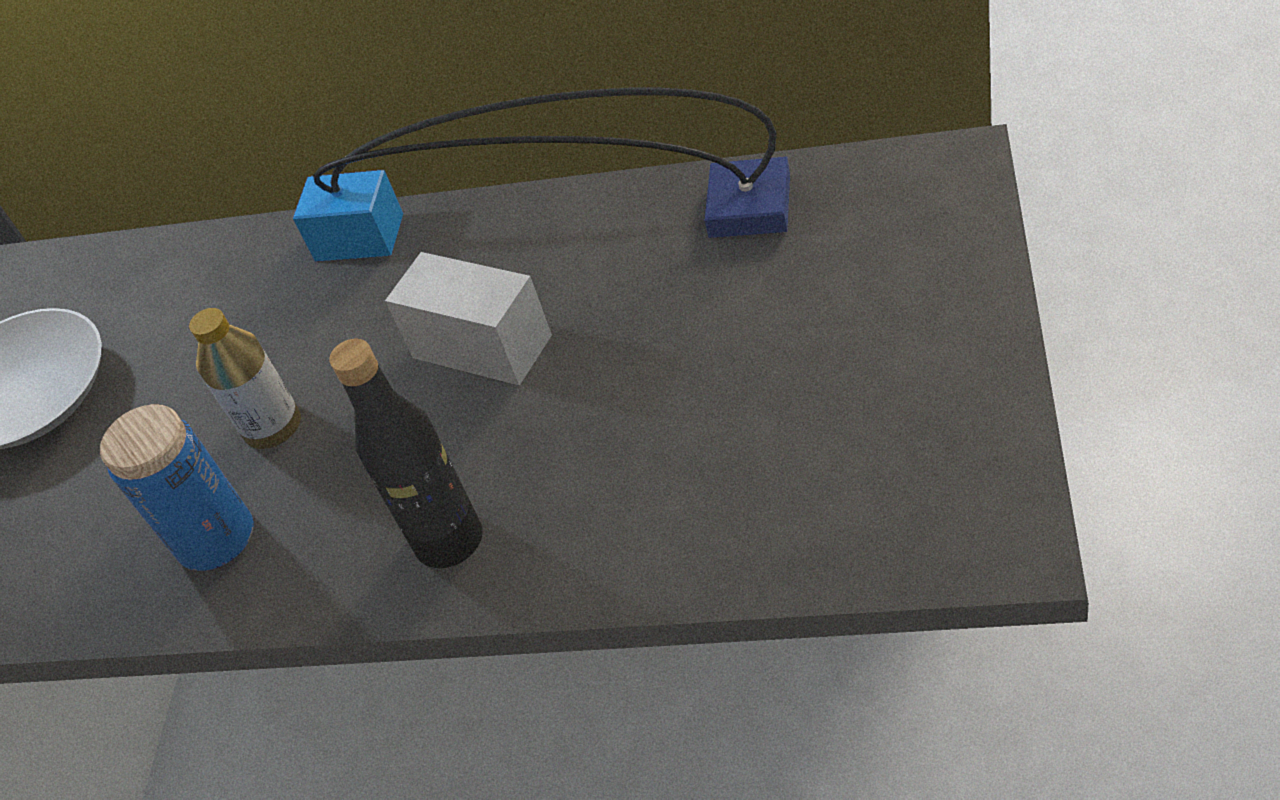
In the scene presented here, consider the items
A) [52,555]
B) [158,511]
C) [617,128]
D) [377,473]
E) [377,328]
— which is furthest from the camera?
[617,128]

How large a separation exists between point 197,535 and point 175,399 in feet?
0.75

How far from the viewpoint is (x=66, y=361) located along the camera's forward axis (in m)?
1.42

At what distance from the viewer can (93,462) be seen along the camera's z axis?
4.350ft

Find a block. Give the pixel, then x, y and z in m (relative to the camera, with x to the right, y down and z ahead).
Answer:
[470, 317], at (-0.146, -0.071, 1.235)

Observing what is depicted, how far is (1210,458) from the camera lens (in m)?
2.08

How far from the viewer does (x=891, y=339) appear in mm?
1227

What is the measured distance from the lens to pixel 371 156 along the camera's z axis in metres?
1.35

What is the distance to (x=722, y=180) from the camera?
53.55 inches

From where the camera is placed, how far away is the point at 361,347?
1016 mm

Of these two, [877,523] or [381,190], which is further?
[381,190]

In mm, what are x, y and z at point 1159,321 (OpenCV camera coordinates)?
(817, -123, 2255)

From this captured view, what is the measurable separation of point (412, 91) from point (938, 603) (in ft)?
3.20

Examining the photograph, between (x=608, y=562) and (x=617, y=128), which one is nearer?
(x=608, y=562)

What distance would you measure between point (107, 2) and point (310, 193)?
441mm

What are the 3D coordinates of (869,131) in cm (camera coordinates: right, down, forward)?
(27.6, -32.3, 172.8)

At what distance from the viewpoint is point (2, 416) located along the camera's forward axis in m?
1.39

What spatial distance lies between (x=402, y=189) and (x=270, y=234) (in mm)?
375
